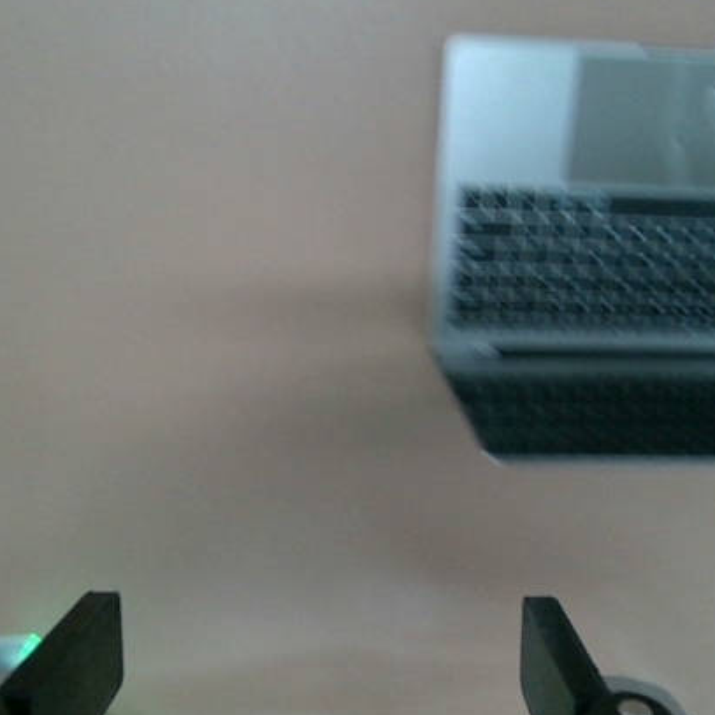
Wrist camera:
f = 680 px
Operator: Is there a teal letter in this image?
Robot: no
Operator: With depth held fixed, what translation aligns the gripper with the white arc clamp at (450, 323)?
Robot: not in frame
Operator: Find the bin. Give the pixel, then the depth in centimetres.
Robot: bin not found
Operator: Where in the image can you see the laptop?
Robot: (661, 248)
